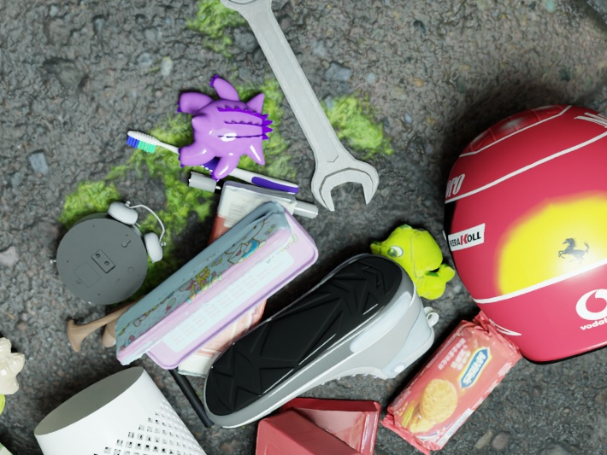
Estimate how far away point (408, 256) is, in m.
0.837
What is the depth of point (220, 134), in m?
0.753
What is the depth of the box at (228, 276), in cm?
77.1
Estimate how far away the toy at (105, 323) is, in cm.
85.4
